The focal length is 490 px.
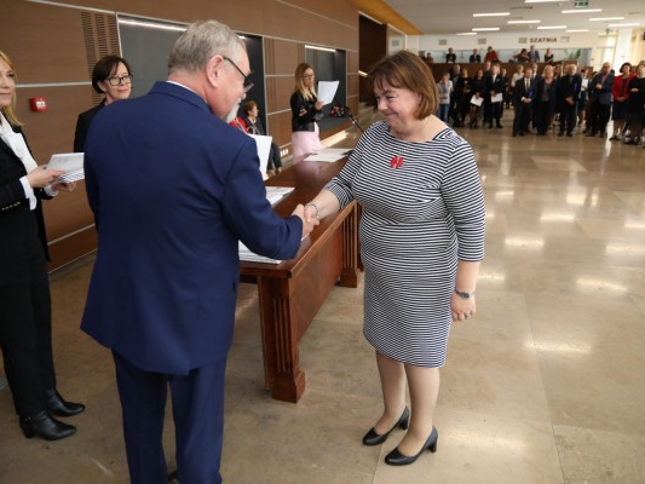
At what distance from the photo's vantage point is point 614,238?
453 centimetres

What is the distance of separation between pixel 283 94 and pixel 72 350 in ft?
20.8

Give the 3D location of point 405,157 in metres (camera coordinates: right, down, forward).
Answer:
(0.27, -0.27, 1.60)

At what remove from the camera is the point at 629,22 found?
2035 centimetres

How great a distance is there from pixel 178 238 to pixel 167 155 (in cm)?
20

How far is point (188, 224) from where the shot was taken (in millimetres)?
1159

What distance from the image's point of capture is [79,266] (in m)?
4.09

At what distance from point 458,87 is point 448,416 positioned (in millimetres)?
12317

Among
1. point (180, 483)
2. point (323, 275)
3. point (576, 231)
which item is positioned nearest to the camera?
point (180, 483)

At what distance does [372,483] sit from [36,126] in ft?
11.2

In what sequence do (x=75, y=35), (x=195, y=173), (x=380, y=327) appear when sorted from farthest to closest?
(x=75, y=35), (x=380, y=327), (x=195, y=173)

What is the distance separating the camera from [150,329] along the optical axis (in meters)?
1.22

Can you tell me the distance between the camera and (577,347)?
278 centimetres

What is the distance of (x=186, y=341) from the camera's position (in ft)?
4.12

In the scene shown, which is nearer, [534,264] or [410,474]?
[410,474]

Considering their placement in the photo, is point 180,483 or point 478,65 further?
point 478,65

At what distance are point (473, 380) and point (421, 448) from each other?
0.65m

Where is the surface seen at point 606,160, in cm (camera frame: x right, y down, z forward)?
(465, -134, 823)

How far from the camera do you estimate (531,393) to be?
93.7 inches

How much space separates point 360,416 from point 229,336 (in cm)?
109

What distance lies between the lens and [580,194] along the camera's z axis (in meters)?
6.11

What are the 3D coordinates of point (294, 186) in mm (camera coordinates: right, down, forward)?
(-165, -324, 2906)

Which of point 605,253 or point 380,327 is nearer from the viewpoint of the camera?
point 380,327
